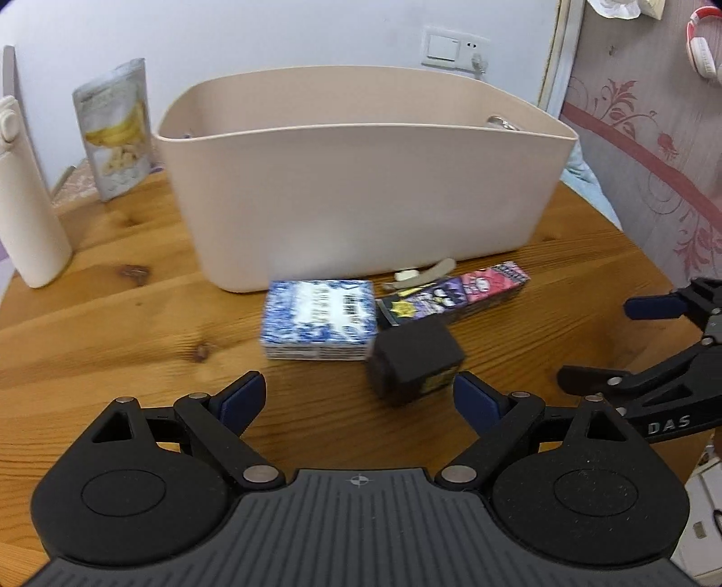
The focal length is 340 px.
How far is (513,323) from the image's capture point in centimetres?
22.3

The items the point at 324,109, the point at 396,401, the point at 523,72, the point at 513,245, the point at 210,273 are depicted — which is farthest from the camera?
the point at 523,72

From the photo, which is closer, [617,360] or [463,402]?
[463,402]

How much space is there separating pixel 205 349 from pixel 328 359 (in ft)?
0.256

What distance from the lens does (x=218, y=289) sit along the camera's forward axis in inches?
8.93

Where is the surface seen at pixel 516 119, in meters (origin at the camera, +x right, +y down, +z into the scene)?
(0.151, -0.171, 0.268)

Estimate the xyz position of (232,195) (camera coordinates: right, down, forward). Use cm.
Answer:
(-6.4, -5.0, 15.5)

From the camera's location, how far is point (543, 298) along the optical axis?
0.800 feet

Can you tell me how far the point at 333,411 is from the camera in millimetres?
173

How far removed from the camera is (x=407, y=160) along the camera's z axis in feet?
0.536

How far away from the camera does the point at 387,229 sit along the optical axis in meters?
0.201

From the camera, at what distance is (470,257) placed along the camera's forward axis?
10.00 inches

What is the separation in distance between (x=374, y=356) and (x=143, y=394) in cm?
14.0

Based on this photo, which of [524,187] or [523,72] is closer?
[524,187]

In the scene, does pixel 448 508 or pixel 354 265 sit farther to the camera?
pixel 354 265

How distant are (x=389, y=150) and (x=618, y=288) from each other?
271mm

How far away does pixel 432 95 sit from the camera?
326mm

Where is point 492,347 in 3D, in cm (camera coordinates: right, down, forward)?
(8.6, 3.4, 20.8)

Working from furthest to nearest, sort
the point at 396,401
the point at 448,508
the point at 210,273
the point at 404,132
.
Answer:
the point at 210,273 > the point at 396,401 > the point at 404,132 > the point at 448,508

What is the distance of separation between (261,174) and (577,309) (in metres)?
0.254

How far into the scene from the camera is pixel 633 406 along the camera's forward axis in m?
0.104

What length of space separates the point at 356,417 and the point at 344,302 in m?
0.067

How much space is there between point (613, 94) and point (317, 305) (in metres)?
0.861
